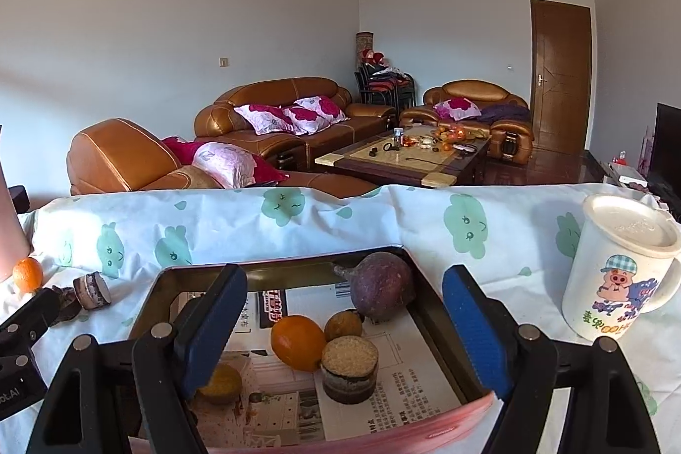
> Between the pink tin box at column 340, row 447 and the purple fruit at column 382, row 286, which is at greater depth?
the purple fruit
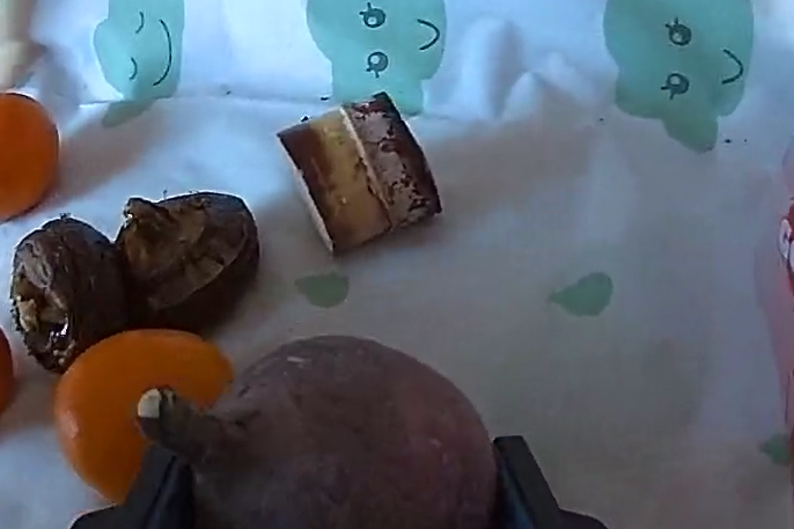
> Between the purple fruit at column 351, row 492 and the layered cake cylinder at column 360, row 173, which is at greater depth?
the layered cake cylinder
